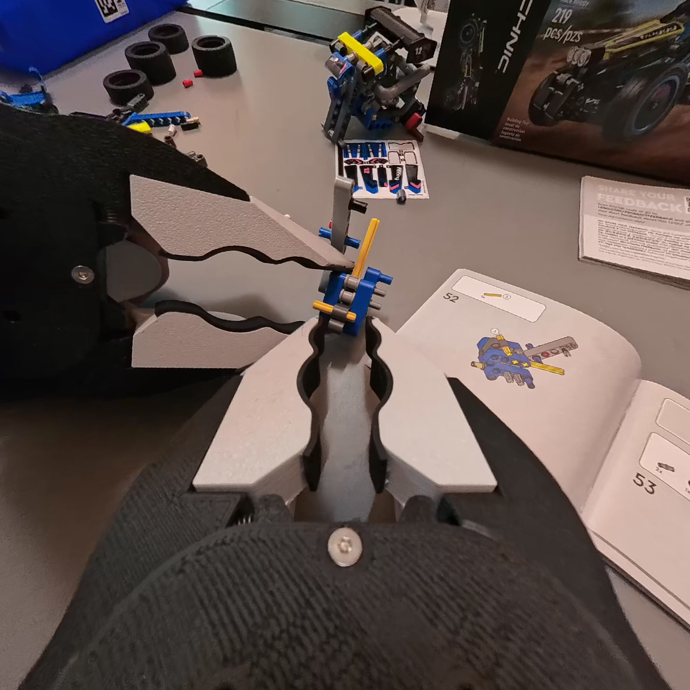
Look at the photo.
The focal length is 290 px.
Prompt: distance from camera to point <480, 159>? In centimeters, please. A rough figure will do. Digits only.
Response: 27

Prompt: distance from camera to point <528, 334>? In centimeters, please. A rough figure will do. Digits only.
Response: 17

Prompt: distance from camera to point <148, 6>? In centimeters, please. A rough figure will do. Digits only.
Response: 39

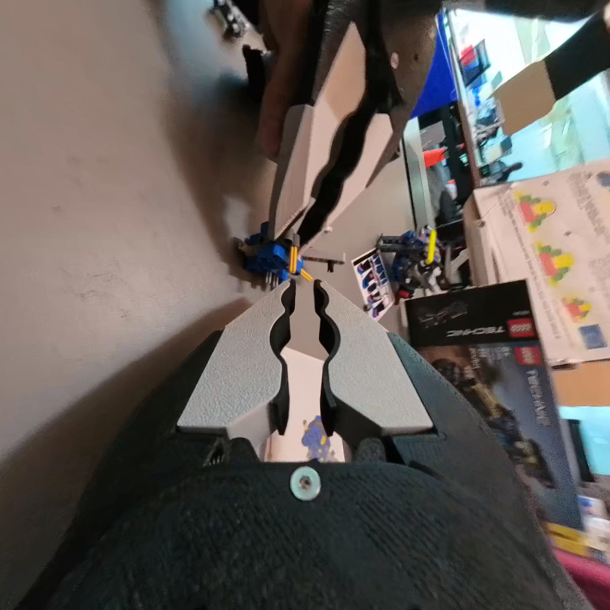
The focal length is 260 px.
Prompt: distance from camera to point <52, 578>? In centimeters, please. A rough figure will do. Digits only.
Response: 4

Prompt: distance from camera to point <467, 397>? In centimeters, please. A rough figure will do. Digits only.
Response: 31

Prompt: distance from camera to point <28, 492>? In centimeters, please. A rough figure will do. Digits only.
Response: 9

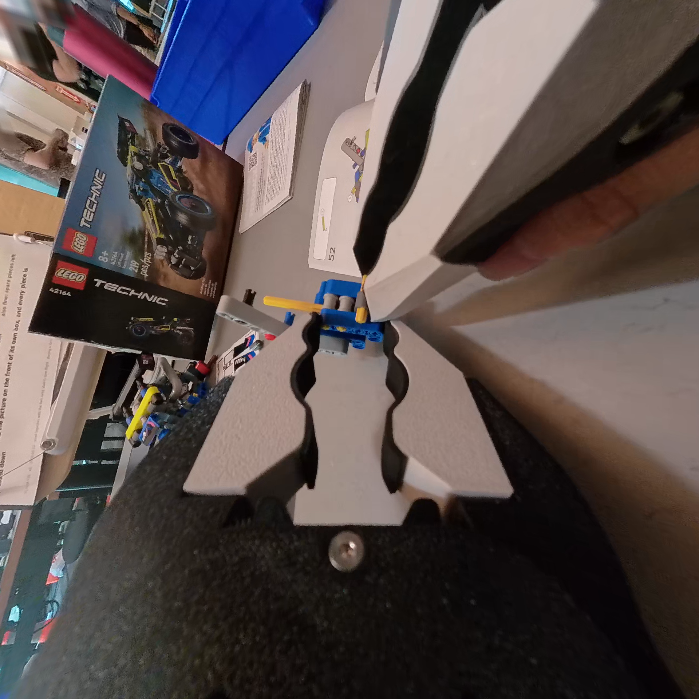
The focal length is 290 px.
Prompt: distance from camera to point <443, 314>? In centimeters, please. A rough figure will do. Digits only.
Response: 14

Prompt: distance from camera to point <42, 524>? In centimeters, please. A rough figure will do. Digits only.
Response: 132

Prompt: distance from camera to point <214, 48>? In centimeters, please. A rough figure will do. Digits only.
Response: 34

